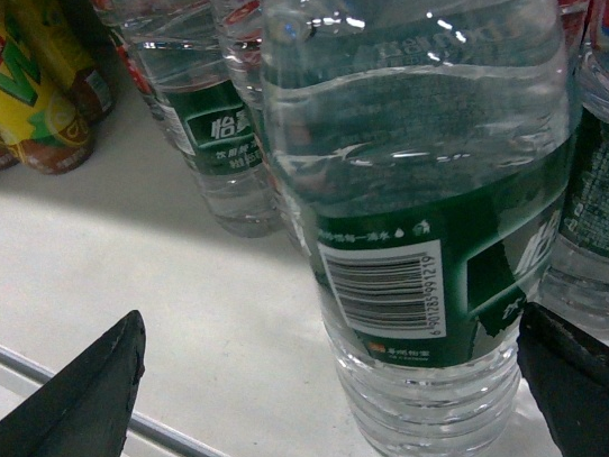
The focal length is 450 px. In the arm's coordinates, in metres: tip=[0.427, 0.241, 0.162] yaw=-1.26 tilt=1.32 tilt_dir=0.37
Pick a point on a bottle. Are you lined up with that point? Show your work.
Bottle: pixel (593, 270)
Going straight down, the gripper lands at: (325, 322)
Error right in the picture ~ 0.096 m
Error up in the picture ~ 0.055 m
Picture right, in the arm's axes = (cos(yaw), sin(yaw)) = (cos(-1.26), sin(-1.26)) = (0.306, -0.952)
Picture up, in the arm's axes = (-sin(yaw), cos(yaw)) = (0.952, 0.306)
Move = error right * picture right + error up * picture up = 0.096 * (0.306, -0.952) + 0.055 * (0.952, 0.306) = (0.082, -0.075) m
Target = tip + move = (0.427, 0.241) + (0.082, -0.075) = (0.509, 0.166) m
Length of the move = sqrt(0.082**2 + (-0.075)**2) = 0.111 m
Lined up (within 0.02 m)? 0.111 >= 0.02, so no
